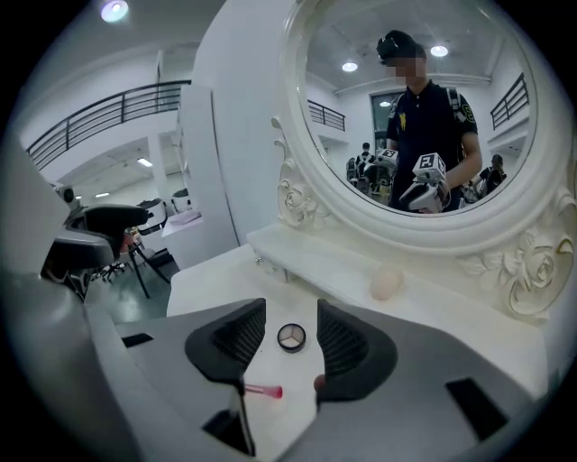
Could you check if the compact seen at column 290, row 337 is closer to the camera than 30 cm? Yes.
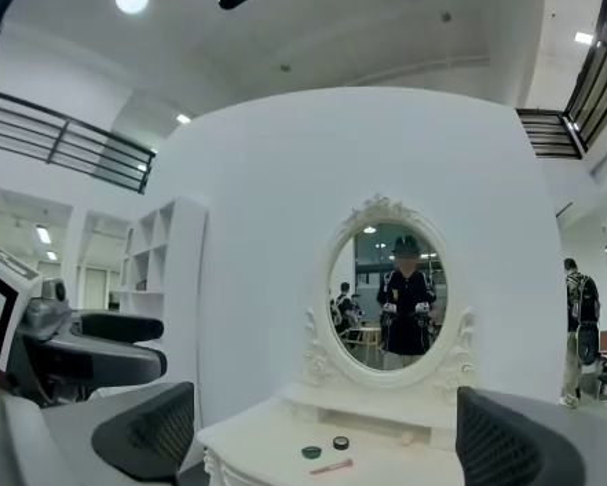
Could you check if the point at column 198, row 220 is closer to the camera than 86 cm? No.
